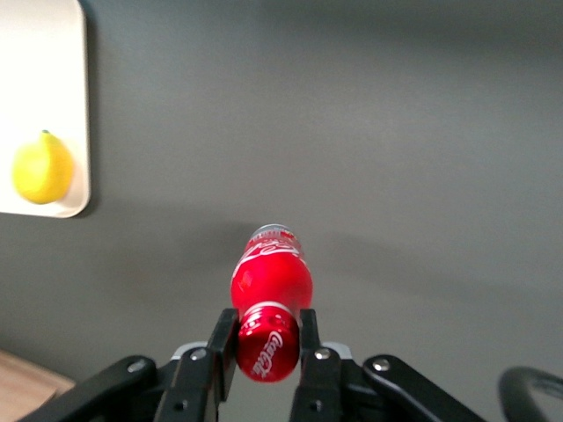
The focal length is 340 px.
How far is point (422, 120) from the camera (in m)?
0.401
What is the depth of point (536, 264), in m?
0.434
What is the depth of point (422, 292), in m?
0.442
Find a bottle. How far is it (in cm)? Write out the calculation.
Location: (270, 283)
Endpoints: (232, 303), (310, 303)
Apparent size = 310 - 232 = 78 px
True size ~ 3.9 cm
Distance from the camera = focal length * true size / apparent size = 340 * 3.9 / 78 = 17.0 cm
